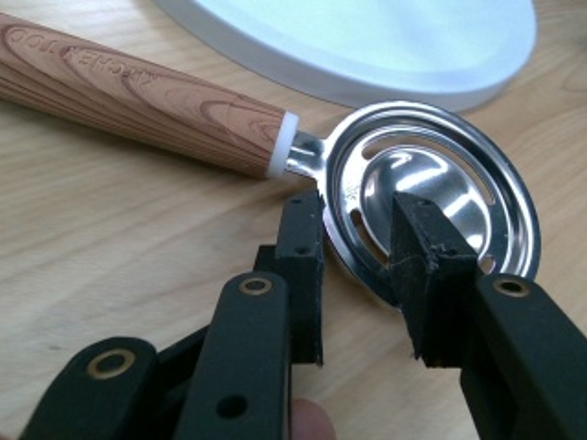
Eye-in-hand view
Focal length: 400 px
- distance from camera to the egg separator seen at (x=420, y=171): 11cm.
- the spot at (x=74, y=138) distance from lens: 11cm.
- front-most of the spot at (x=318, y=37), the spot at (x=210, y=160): The spot at (x=210, y=160).
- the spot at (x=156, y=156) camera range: 11cm.
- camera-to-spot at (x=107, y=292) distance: 9cm.
